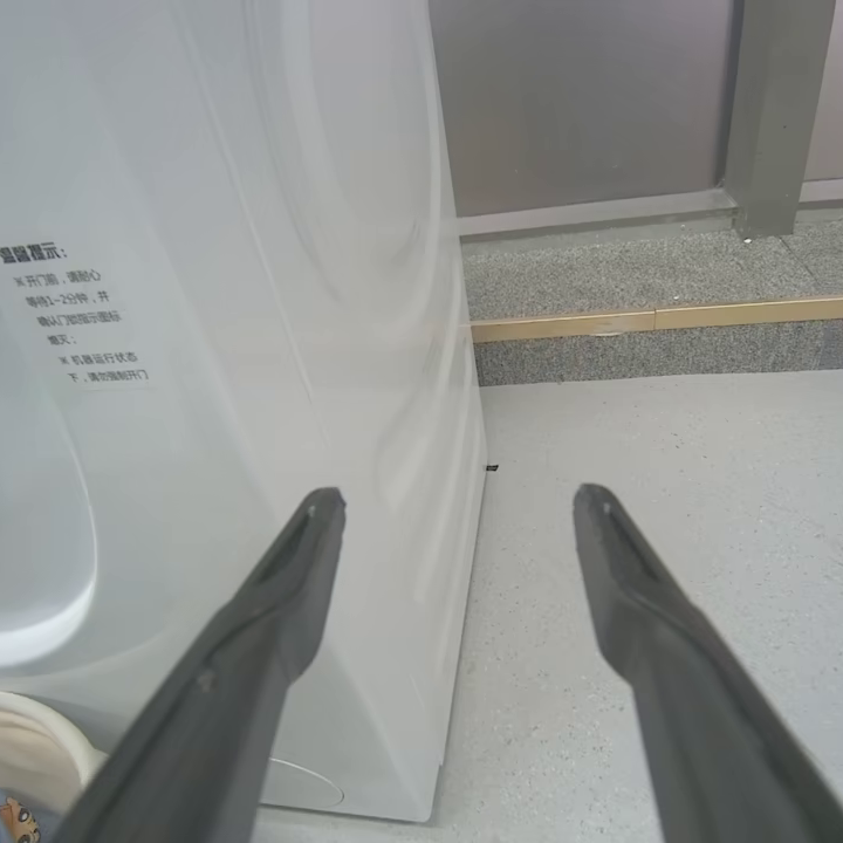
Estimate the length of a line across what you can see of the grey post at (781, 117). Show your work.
Real span ≈ 12.5 cm
Endpoints: (732, 113), (814, 121)
Span in pixels = sqrt((814 - 732)^2 + (121 - 113)^2) = 82 px
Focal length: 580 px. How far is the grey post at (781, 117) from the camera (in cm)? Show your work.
Distance from the camera = focal length * real span / span in pixels = 580 * 12.5 / 82 = 88.4 cm
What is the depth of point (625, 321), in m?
0.861
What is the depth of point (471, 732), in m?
0.513
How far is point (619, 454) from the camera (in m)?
0.778
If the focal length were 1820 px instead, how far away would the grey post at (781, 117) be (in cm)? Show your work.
Distance from the camera = focal length * real span / span in pixels = 1820 * 12.5 / 82 = 277.4 cm
